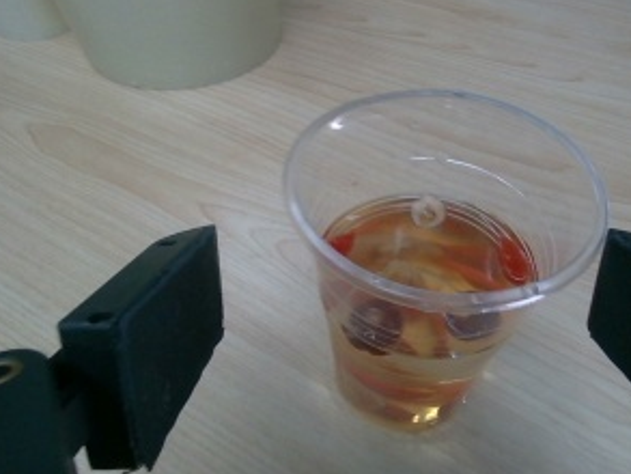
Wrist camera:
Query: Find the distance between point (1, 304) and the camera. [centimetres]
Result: Somewhere near 19.9 centimetres.
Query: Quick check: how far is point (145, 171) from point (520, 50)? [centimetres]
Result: That's roughly 27.2 centimetres.
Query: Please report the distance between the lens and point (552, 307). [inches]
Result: 7.3 inches from the camera.
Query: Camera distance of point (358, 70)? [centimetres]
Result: The depth is 31.5 centimetres.
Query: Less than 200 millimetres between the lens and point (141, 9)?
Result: No.
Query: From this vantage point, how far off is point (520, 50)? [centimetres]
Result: Somewhere near 33.0 centimetres.
